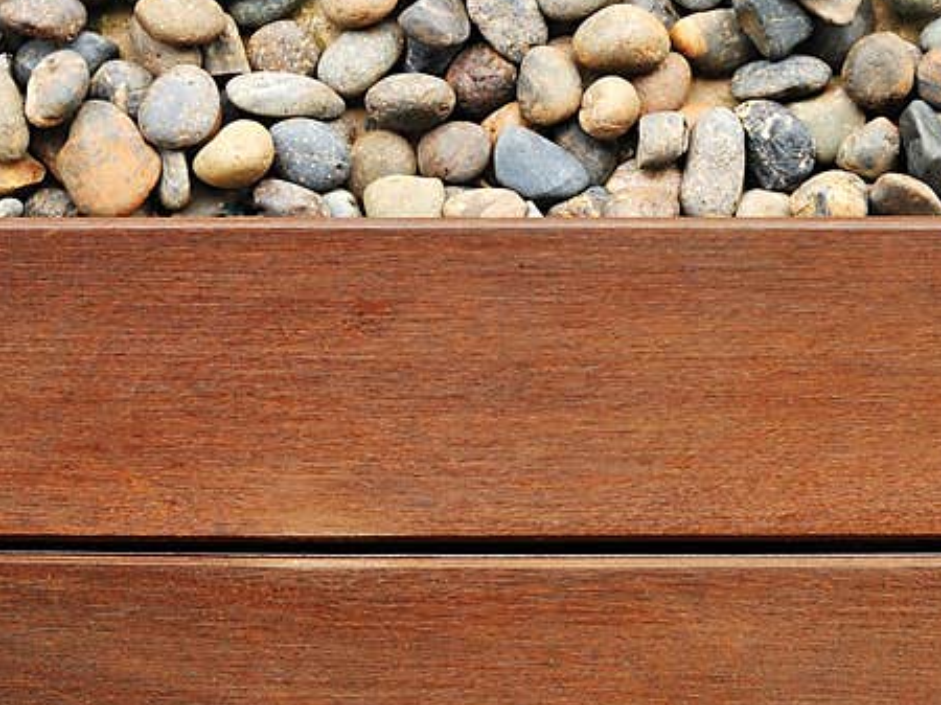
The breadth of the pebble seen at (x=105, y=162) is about 1.3 inches.
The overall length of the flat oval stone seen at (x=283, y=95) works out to 1.6 inches.
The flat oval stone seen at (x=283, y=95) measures 0.6 inches across.
